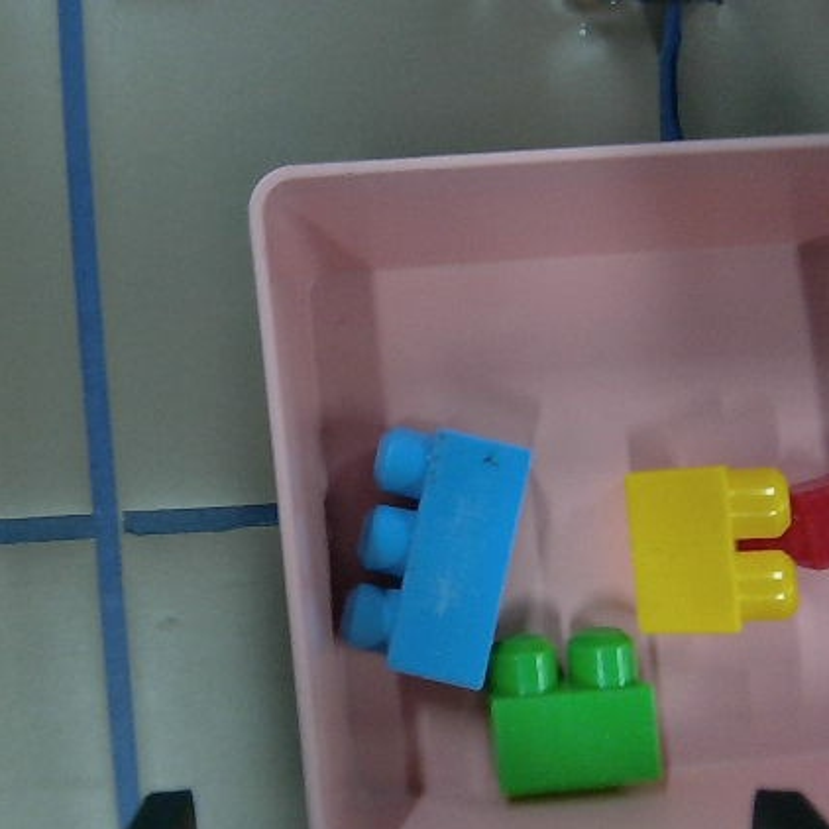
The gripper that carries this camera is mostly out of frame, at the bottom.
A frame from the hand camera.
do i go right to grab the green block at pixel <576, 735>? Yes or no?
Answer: Yes
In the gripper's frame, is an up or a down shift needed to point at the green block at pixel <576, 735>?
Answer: down
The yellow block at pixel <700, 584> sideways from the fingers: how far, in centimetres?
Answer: 9.8 to the right
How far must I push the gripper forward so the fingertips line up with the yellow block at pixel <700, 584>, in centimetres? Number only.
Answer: 18.5
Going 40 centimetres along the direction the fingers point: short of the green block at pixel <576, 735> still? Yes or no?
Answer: No
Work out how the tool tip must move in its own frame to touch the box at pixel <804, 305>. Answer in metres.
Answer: 0.159 to the right, 0.106 up and 0.247 forward
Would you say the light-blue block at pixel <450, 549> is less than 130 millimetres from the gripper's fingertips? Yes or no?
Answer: No
